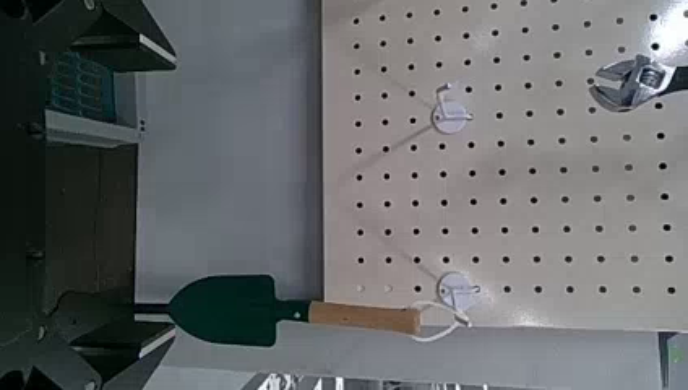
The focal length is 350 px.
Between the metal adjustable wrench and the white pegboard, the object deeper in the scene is the white pegboard.
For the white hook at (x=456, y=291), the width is four centimetres.
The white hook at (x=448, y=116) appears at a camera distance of thirty-six centimetres.
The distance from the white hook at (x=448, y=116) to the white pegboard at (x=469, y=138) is three centimetres.
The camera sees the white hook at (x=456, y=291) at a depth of thirty-five centimetres.
